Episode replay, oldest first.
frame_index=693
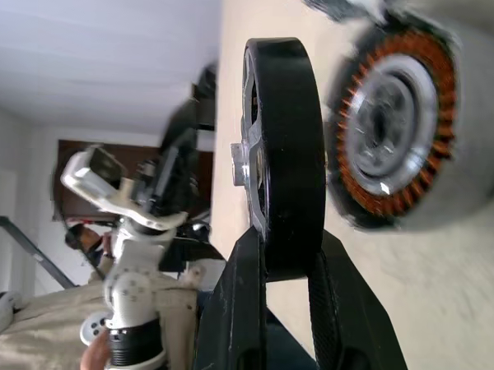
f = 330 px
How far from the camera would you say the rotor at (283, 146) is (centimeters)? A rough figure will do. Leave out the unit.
7

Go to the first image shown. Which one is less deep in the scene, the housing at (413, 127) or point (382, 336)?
point (382, 336)

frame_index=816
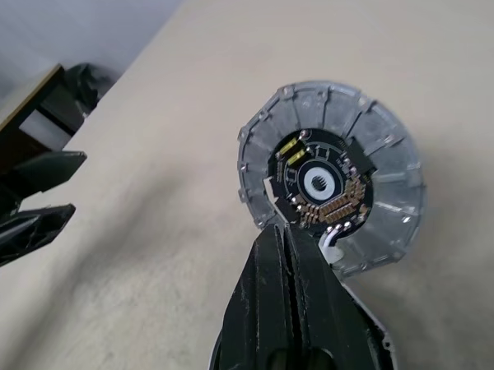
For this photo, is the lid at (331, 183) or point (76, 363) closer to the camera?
lid at (331, 183)

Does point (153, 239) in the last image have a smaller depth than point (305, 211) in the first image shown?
No

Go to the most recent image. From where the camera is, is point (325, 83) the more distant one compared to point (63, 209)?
No

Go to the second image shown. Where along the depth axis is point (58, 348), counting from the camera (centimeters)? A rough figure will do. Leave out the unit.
27

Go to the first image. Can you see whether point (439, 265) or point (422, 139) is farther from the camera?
point (439, 265)

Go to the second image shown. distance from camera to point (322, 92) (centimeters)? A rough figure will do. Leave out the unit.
12

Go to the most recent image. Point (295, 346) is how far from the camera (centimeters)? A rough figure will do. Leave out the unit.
6

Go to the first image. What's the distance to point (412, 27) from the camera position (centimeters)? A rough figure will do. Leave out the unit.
13

